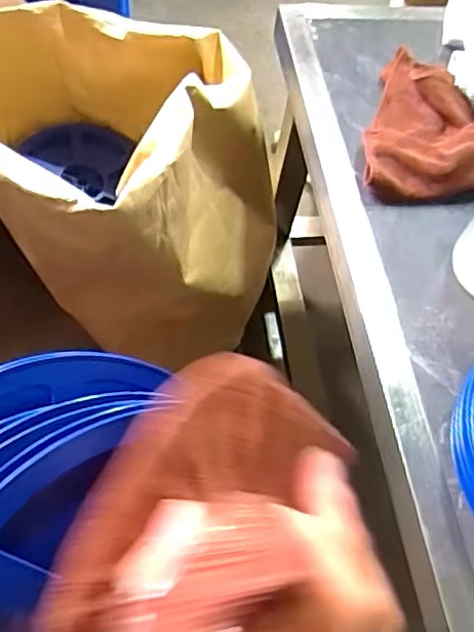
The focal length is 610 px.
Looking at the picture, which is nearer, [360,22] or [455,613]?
[455,613]

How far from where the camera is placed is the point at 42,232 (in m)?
0.58

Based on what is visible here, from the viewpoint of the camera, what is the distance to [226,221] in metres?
0.65

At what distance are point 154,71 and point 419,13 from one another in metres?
0.29

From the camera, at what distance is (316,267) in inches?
36.58

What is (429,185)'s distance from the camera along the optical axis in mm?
503

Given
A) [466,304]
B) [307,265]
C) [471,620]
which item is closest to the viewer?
[471,620]

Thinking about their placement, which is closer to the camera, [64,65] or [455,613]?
[455,613]

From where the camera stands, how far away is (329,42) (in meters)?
0.62

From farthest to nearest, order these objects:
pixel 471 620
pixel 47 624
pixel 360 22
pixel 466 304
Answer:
1. pixel 360 22
2. pixel 466 304
3. pixel 471 620
4. pixel 47 624

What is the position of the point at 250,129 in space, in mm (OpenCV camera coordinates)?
(14, -186, 607)

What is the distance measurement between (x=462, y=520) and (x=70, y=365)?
27.0 cm

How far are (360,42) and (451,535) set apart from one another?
47.4cm

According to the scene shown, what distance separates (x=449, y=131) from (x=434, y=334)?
19.8 cm

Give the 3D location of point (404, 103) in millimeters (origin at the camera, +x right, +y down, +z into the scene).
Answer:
(153, -195, 558)

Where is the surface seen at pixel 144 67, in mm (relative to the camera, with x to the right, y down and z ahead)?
(-104, -280, 682)

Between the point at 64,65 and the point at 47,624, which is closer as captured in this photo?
the point at 47,624

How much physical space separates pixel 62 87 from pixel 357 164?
0.39 meters

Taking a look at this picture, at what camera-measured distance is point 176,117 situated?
52.4cm

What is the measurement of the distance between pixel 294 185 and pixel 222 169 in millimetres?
151

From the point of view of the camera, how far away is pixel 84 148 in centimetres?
79.8

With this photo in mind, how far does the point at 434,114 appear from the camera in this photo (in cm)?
54.2

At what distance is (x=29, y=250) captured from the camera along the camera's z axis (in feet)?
2.12
